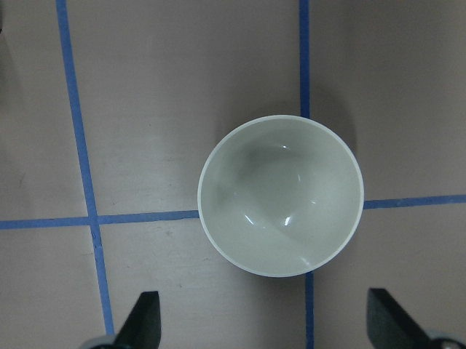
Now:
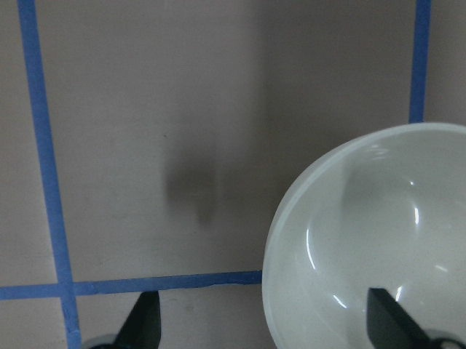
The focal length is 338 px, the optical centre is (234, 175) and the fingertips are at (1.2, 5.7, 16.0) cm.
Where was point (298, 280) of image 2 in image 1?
[226, 212]
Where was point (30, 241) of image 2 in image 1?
[71, 190]
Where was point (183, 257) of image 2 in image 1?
[164, 200]
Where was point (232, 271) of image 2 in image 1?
[195, 209]
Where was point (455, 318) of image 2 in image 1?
[317, 228]
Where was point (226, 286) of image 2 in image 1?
[191, 219]
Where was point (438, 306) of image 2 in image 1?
[309, 223]
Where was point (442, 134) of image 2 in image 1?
[291, 119]
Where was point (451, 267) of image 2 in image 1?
[318, 201]
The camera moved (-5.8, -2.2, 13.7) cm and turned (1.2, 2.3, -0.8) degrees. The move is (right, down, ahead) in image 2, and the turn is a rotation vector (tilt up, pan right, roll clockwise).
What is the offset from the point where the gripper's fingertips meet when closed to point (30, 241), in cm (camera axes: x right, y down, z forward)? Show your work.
Match in image 1: (71, 190)
Lens distortion: small
Corrected for the turn = (71, 190) rotated by (-1.2, -2.3, 0.8) degrees = (53, 195)
Disparity in y = 195 − 241 = -46 px
Pixels from centre = 195 − 175 = 20 px
Depth = (focal length × move down − pixels from centre × move ahead) ÷ disparity = (338 × (-2.2) − 20 × 13.7) ÷ (-46) = (-743.6 − 274) ÷ (-46) = -1017.6 ÷ (-46) = 22.1 cm
Right of the camera = (x − centre x) × depth ÷ focal length = (30 − 234) × 22.1 ÷ 338 = -13.3 cm
Down from the camera = (y − centre y) × depth ÷ focal length = (241 − 175) × 22.1 ÷ 338 = 4.3 cm
Offset = (right, down, depth) − fingertips = (-13.3, 4.3, 22.1) − (1.2, 5.7, 16.0) = (-14.5, -1.4, 6.1) cm
Between the fingers? no
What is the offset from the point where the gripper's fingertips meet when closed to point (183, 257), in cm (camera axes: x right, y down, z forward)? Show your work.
Match in image 1: (164, 200)
Lens distortion: small
Corrected for the turn = (164, 200) rotated by (-1.2, -2.3, 0.8) degrees = (149, 206)
Disparity in y = 206 − 257 = -51 px
Pixels from centre = 206 − 175 = 31 px
Depth = (focal length × move down − pixels from centre × move ahead) ÷ disparity = (338 × (-2.2) − 31 × 13.7) ÷ (-51) = (-743.6 − 424.7) ÷ (-51) = -1168.3 ÷ (-51) = 22.9 cm
Right of the camera = (x − centre x) × depth ÷ focal length = (183 − 234) × 22.9 ÷ 338 = -3.5 cm
Down from the camera = (y − centre y) × depth ÷ focal length = (257 − 175) × 22.9 ÷ 338 = 5.6 cm
Offset = (right, down, depth) − fingertips = (-3.5, 5.6, 22.9) − (1.2, 5.7, 16.0) = (-4.7, -0.1, 6.9) cm
Between the fingers? no
